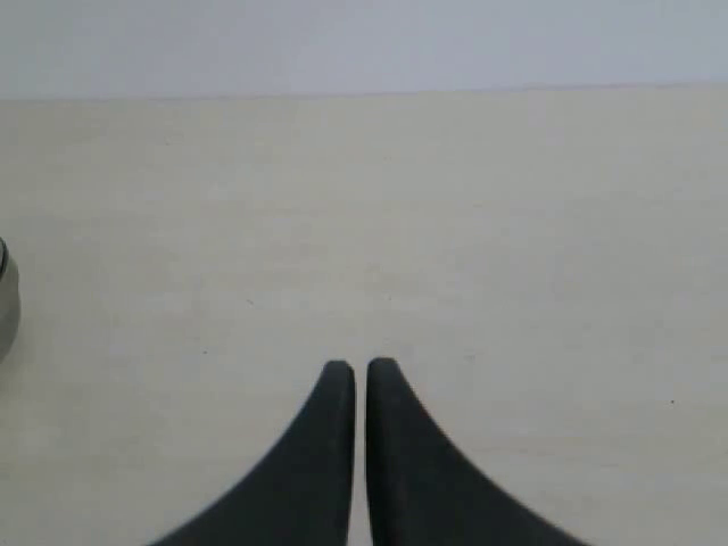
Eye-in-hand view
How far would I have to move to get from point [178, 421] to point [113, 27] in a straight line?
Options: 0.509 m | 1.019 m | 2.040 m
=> 0.509 m
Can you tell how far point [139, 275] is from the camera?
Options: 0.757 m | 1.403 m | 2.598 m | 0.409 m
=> 0.409 m
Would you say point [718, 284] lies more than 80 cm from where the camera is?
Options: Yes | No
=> No
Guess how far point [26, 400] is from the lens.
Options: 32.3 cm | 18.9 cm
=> 32.3 cm
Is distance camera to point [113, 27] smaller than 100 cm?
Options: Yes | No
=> Yes
